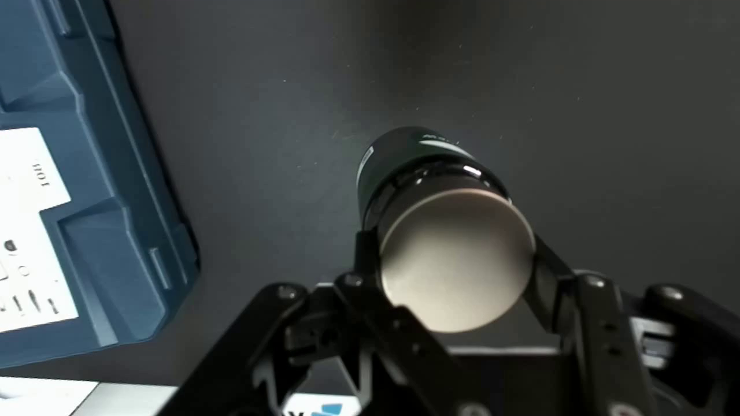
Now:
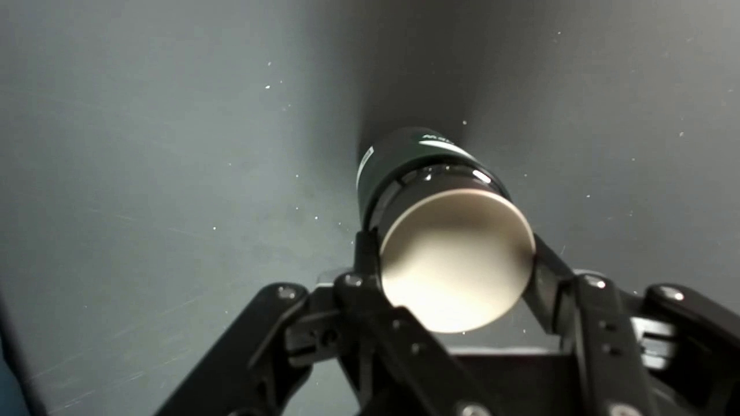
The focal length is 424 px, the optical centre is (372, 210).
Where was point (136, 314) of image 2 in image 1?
[240, 148]
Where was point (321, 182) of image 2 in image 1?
[347, 40]
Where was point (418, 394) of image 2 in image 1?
on the gripper
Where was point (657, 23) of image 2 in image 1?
out of view
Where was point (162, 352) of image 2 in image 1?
[258, 175]
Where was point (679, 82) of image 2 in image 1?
out of view
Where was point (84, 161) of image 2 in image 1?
[201, 43]
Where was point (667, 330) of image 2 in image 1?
on the gripper
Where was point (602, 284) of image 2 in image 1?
on the gripper
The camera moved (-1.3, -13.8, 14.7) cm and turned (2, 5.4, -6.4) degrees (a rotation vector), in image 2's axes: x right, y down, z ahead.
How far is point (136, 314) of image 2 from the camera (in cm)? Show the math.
Match in image 1: (240, 148)
Lens distortion: small
With the camera's turn undone = (240, 148) rotated by (-2, -5.4, 6.4) degrees = (203, 144)
Shift in y = 144 - 314 = -170 px
Pixels from centre = 144 - 210 = -66 px
Depth = (focal length * move down - pixels from centre * move ahead) / shift = (424 * (-13.8) - (-66) * 14.7) / (-170) = (-5851.2 - (-970.2)) / (-170) = -4881 / (-170) = 28.7 cm
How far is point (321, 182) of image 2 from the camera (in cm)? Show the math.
Match in image 1: (347, 40)
Lens distortion: small
With the camera's turn undone = (347, 40) rotated by (-2, -5.4, 6.4) degrees = (326, 52)
Shift in y = 52 - 182 = -130 px
Pixels from centre = 52 - 210 = -158 px
Depth = (focal length * move down - pixels from centre * move ahead) / shift = (424 * (-13.8) - (-158) * 14.7) / (-130) = (-5851.2 - (-2322.6)) / (-130) = -3528.6 / (-130) = 27.1 cm
